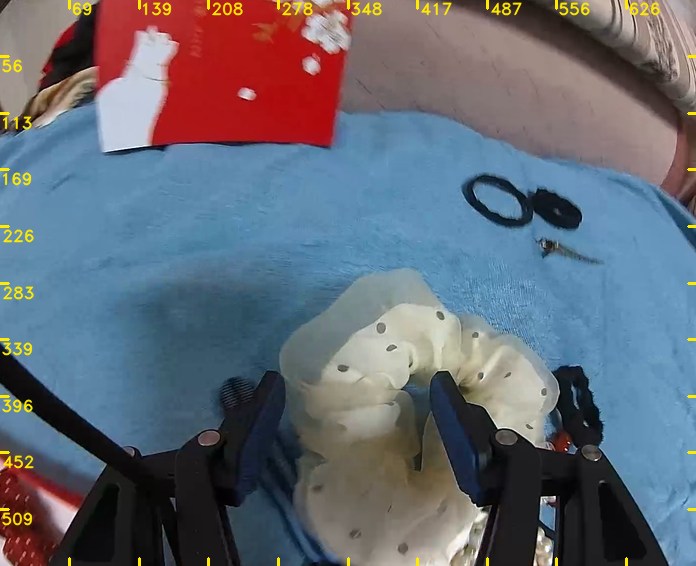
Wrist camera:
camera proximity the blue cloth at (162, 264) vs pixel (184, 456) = pixel (184, 456)
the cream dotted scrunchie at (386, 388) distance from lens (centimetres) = 10.4
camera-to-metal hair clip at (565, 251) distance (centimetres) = 19.5
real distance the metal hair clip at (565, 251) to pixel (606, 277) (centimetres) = 5.2
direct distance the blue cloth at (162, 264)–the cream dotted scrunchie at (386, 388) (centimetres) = 13.9
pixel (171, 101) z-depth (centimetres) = 18.7
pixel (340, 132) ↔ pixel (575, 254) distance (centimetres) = 22.5
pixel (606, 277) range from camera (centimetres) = 19.1
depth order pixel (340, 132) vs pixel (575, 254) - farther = pixel (340, 132)
